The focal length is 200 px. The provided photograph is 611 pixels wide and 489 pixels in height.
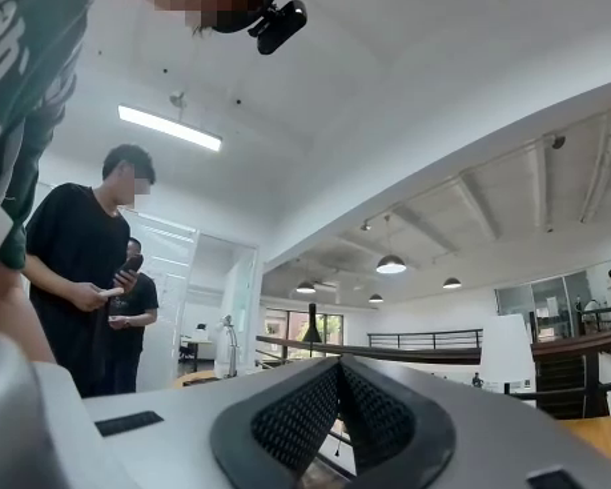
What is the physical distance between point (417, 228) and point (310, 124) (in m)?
3.250

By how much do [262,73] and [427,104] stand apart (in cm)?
198.0

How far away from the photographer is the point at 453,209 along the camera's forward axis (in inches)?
149.15

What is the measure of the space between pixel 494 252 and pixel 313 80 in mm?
6537

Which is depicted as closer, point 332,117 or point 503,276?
point 332,117

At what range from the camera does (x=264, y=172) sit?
11.873 ft

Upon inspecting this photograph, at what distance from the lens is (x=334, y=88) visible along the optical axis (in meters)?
2.212

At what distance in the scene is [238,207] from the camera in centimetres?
351.6

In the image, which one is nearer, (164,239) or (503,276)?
(164,239)

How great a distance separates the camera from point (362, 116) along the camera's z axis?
213.2 centimetres

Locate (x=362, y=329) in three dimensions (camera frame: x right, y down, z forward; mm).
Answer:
(2025, 3116, 6741)

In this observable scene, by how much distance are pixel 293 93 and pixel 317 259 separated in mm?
4821

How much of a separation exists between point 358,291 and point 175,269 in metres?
5.614

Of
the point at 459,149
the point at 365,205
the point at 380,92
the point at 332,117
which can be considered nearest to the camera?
the point at 459,149

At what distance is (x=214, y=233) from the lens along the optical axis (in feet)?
10.492

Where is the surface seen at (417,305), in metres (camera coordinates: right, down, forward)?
(3.903, 2.168, 6.205)

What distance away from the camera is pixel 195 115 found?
2600 mm

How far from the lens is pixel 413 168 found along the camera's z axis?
1296mm

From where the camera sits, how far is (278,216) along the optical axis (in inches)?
140.42

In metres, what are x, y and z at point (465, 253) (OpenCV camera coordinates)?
(5.096, 0.249, 5.242)

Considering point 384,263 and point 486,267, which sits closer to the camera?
point 384,263

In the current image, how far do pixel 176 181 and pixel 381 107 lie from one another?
3.273 meters

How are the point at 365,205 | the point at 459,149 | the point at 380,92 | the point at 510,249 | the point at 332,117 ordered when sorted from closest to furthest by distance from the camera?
the point at 459,149
the point at 365,205
the point at 380,92
the point at 332,117
the point at 510,249
